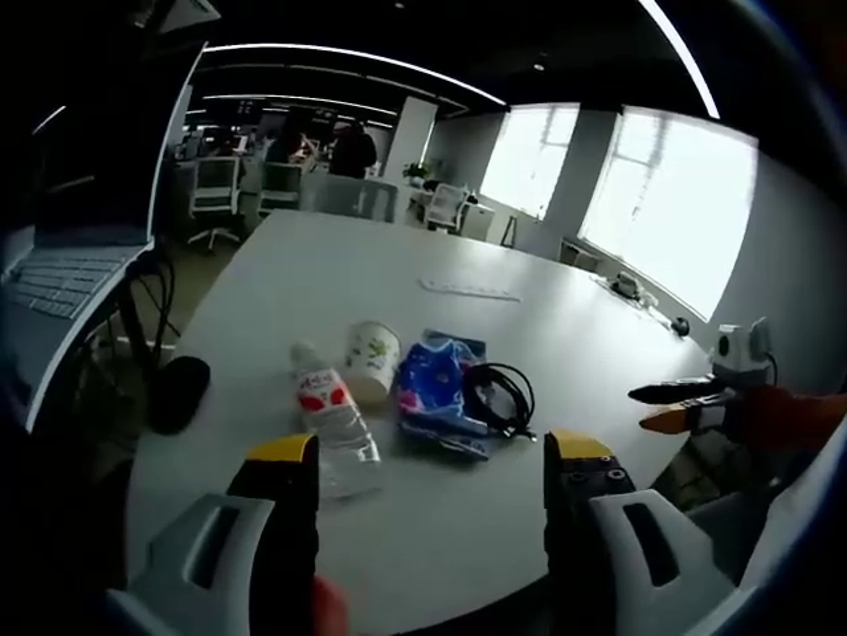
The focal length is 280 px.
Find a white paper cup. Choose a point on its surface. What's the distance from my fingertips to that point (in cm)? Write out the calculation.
Where the fingertips would meet: at (426, 423), depth: about 12.4 cm
White paper cup: at (372, 361), depth: about 28.8 cm
Forward = object depth - fingertip depth = 28.8 - 12.4 = 16.4 cm
Right of the fingertips: about -6.0 cm
Down from the fingertips: about -0.3 cm
Distance = sqrt(forward^2 + right^2 + down^2) = sqrt(16.4^2 + (-6.0)^2 + (-0.3)^2) = 17.5 cm
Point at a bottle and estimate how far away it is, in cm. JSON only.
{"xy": [348, 460], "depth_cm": 22.6}
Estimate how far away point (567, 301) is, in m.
0.889
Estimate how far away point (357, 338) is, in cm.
30.5
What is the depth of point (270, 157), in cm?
183.2
